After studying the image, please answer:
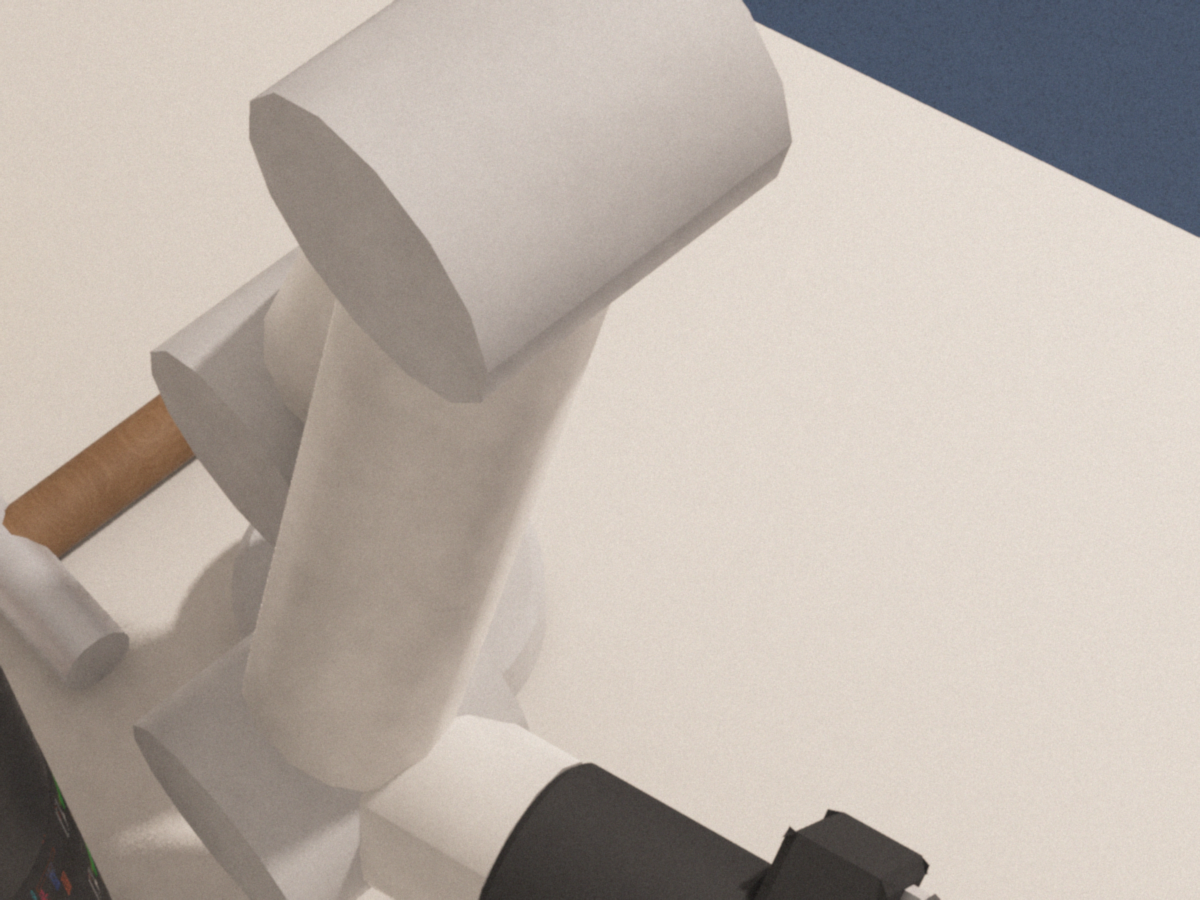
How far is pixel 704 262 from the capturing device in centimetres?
105.0

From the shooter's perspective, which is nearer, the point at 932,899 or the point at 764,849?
the point at 932,899

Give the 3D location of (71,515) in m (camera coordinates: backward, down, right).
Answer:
(-0.977, 0.023, -0.182)

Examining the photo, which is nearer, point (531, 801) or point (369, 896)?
point (531, 801)

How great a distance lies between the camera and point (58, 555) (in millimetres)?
983

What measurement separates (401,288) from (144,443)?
1.335 ft

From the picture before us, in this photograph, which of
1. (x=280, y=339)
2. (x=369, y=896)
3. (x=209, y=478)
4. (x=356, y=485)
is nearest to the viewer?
(x=356, y=485)

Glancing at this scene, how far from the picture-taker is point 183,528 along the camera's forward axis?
99.9 cm

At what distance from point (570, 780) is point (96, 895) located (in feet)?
0.516

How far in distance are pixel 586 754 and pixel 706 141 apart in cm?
39.7

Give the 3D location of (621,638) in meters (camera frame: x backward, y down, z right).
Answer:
(-0.975, 0.065, 0.007)

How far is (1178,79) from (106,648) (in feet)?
4.329

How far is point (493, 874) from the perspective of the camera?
2.572 feet

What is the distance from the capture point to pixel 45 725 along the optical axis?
3.158 feet

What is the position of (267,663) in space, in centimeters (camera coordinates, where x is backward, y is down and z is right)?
(-77.2, 5.8, -9.1)

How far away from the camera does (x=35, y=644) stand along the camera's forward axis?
37.72 inches

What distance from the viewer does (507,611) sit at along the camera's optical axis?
3.090 feet

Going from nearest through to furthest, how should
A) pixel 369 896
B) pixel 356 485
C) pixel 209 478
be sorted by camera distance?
pixel 356 485, pixel 369 896, pixel 209 478

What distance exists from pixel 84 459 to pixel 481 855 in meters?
0.270

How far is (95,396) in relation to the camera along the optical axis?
102.6 centimetres

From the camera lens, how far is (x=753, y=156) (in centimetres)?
60.8

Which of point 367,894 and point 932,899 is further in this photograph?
point 367,894

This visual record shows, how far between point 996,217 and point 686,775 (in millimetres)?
253
